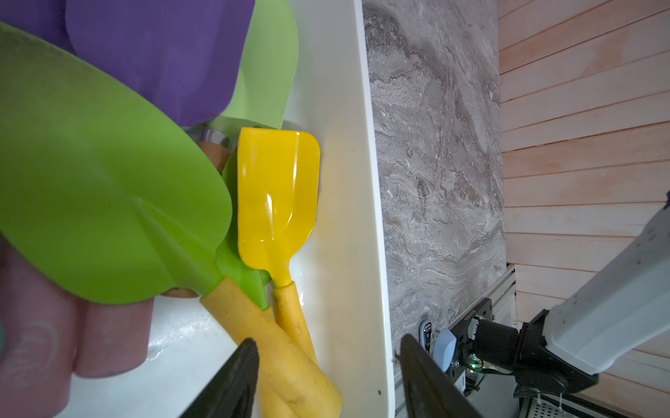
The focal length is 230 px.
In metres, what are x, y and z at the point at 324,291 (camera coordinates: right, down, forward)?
(-0.004, 0.058, 0.187)

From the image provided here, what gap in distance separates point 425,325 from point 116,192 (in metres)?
0.347

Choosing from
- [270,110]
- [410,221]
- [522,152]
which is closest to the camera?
[270,110]

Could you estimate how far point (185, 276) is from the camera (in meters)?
0.111

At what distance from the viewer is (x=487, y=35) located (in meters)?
0.494

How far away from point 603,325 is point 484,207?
0.258m

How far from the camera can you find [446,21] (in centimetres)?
37.2

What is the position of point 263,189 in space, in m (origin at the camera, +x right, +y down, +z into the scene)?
(-0.041, -0.014, 0.145)

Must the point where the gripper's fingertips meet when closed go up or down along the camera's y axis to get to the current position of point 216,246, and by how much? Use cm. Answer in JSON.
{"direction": "up", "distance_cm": 3.4}

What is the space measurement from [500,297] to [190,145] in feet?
2.169

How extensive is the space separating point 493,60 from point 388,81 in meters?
0.419

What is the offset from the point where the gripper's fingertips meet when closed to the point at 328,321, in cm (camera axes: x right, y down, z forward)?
(-0.1, 3.0, 9.2)

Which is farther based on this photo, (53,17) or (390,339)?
(390,339)

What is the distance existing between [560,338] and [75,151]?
0.456 metres

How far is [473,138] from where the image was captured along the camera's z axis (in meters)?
0.446

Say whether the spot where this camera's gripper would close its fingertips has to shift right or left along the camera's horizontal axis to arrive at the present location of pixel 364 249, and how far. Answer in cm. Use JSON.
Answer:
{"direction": "right", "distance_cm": 2.3}

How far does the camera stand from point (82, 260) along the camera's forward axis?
0.294ft

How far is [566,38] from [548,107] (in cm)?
13.0

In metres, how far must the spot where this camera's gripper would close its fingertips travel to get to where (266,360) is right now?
0.033

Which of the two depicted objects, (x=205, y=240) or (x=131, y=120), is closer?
(x=131, y=120)

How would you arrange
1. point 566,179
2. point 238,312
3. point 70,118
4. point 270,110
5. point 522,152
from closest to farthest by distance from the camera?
point 70,118, point 238,312, point 270,110, point 566,179, point 522,152

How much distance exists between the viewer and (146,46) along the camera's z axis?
11.1cm

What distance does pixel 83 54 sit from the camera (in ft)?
0.324

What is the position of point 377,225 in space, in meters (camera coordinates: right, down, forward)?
(0.030, 0.007, 0.147)

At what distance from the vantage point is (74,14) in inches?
3.71

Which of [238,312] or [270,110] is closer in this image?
[238,312]

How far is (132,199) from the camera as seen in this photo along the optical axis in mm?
99
